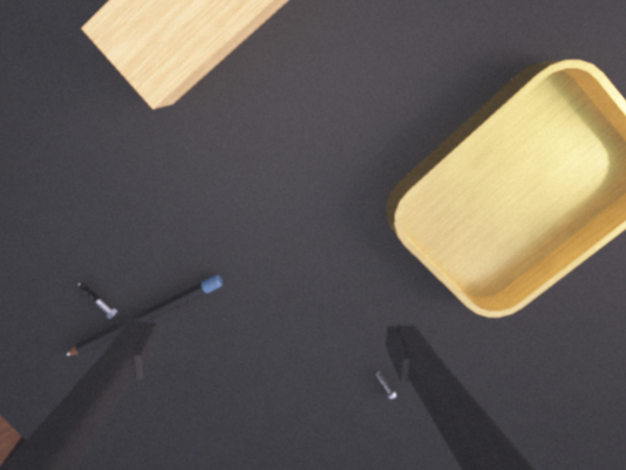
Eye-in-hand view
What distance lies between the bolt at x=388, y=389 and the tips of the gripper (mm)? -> 223mm
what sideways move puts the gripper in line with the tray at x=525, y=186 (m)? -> 0.175m to the right
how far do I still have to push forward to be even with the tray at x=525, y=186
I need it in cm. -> 13.9cm
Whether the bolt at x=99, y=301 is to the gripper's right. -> no
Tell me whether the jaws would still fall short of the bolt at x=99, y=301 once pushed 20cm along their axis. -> no
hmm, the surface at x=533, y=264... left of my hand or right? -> right
